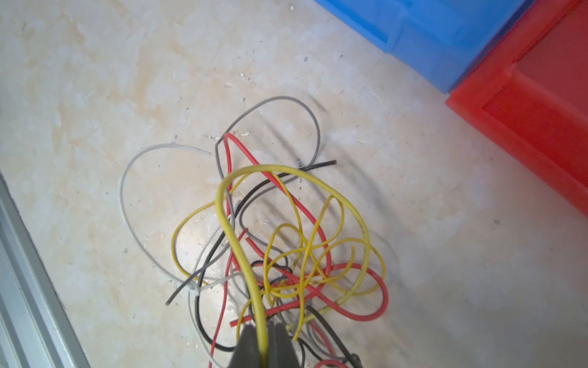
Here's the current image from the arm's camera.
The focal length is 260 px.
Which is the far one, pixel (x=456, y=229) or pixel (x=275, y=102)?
pixel (x=275, y=102)
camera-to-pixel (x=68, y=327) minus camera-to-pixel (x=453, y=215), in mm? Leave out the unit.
31
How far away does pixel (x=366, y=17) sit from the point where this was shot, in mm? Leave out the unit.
161
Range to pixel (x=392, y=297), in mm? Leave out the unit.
168
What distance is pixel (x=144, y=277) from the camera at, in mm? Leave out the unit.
195
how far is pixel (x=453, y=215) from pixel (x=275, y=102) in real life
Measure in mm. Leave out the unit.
136
